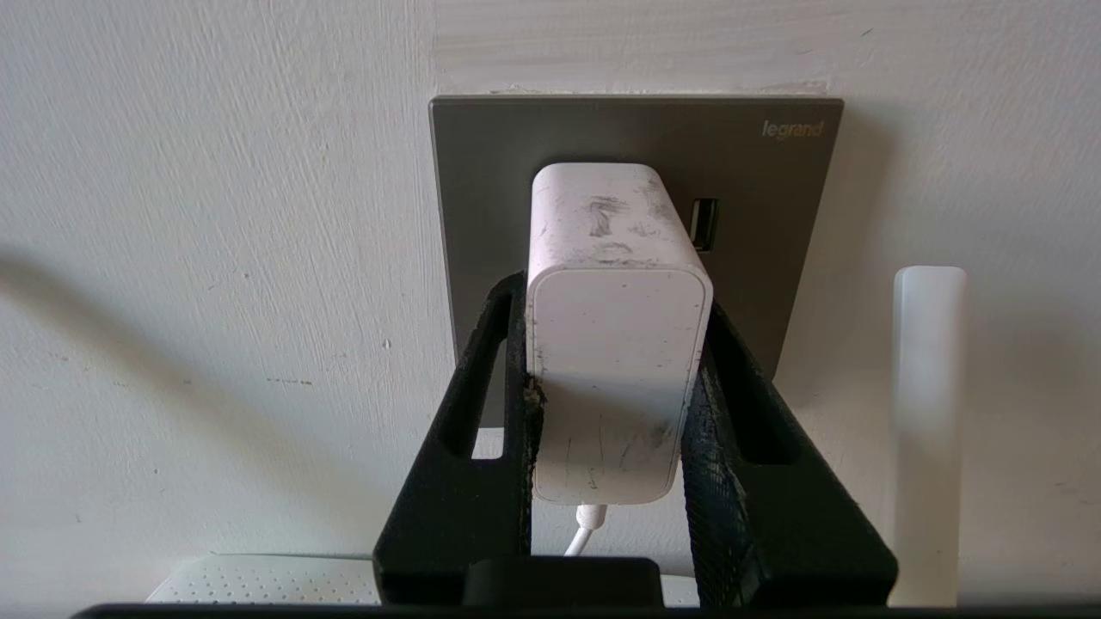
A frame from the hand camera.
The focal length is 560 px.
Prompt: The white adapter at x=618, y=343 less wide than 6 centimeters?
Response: Yes

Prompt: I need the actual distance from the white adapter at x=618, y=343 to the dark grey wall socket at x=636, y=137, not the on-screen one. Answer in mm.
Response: 48

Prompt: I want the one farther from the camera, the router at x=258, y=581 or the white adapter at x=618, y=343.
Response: router

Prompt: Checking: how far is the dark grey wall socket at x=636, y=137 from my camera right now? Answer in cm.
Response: 11.8

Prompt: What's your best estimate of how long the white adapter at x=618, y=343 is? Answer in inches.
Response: 2.8

